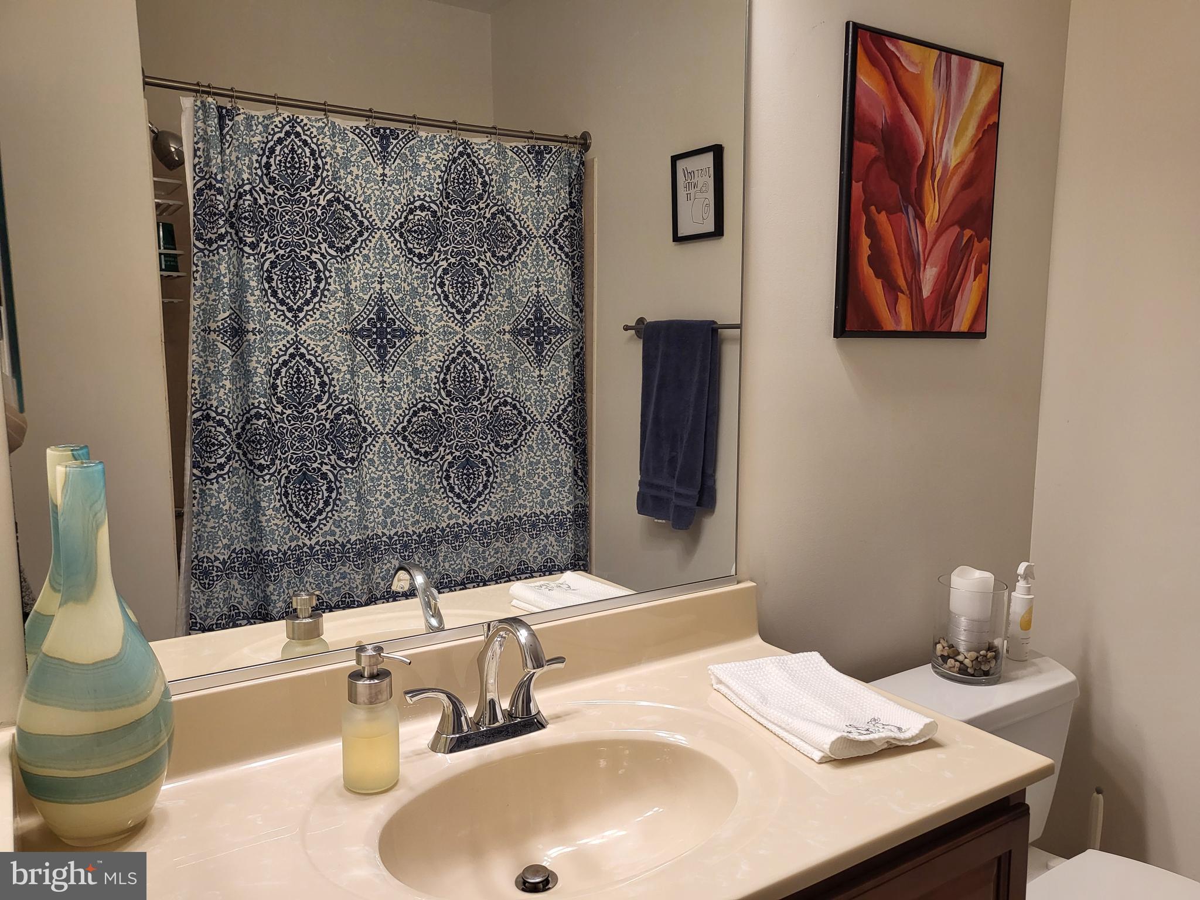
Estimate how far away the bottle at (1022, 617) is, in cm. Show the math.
Opposite edges: (1025, 561), (1017, 661)
Physical size ≈ 20.0 cm
Size in the image = √((1025 − 1017)² + (661 − 561)²) = 100 px
Focal length ≈ 900 px
Distance = focal length × physical size ÷ size in the image = 900 × 20.0 ÷ 100 = 180.0 cm
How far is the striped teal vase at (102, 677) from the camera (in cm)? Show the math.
Opposite edges: (102, 464), (51, 830)
Physical size ≈ 38.0 cm
Size in the image = √((102 − 51)² + (830 − 464)²) = 370 px
Distance = focal length × physical size ÷ size in the image = 900 × 38.0 ÷ 370 = 92.4 cm
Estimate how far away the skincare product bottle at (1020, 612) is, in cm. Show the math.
Opposite edges: (1025, 561), (1017, 661)
Physical size ≈ 19.9 cm
Size in the image = √((1025 − 1017)² + (661 − 561)²) = 100 px
Distance = focal length × physical size ÷ size in the image = 900 × 19.9 ÷ 100 = 179.1 cm
